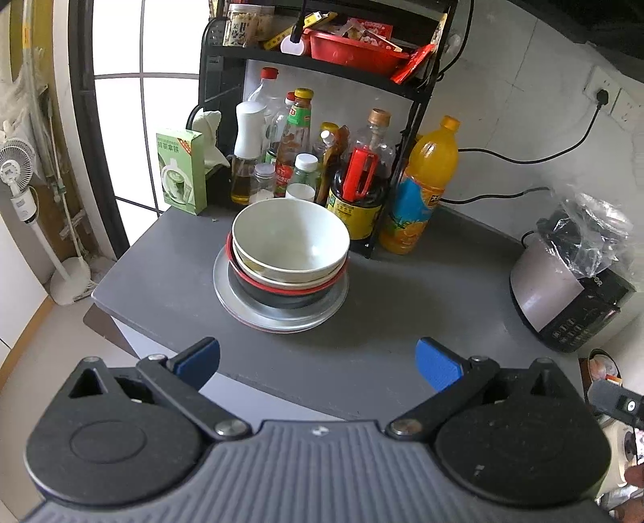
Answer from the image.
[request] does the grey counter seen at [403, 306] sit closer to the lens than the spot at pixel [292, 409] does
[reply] No.
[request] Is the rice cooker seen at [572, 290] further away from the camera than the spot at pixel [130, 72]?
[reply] No.
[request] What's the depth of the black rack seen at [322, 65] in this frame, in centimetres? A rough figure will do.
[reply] 37 cm.
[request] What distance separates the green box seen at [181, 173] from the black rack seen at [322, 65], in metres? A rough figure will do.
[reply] 0.31 m.
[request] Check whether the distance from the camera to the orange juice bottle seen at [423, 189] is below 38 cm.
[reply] No.
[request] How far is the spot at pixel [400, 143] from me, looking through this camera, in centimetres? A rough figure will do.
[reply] 45 cm.
